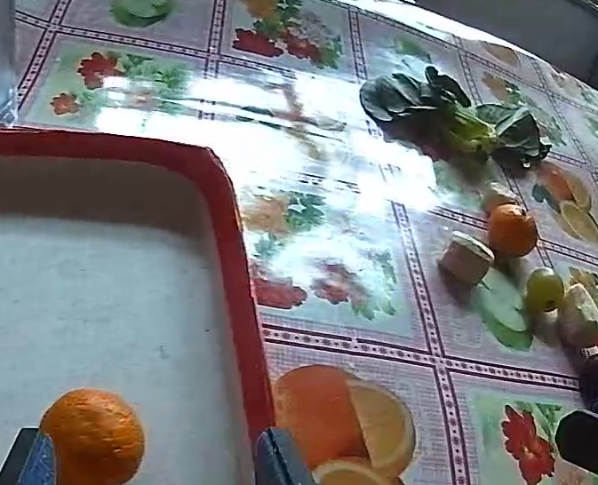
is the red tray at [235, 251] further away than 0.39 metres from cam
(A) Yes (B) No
(B) No
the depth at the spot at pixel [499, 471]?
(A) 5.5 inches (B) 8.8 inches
(B) 8.8 inches
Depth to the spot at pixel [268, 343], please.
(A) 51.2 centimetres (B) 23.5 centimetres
(B) 23.5 centimetres
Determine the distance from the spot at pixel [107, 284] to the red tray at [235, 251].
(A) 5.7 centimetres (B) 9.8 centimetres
(A) 5.7 centimetres
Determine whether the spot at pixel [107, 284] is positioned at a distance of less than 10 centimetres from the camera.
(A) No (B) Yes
(A) No
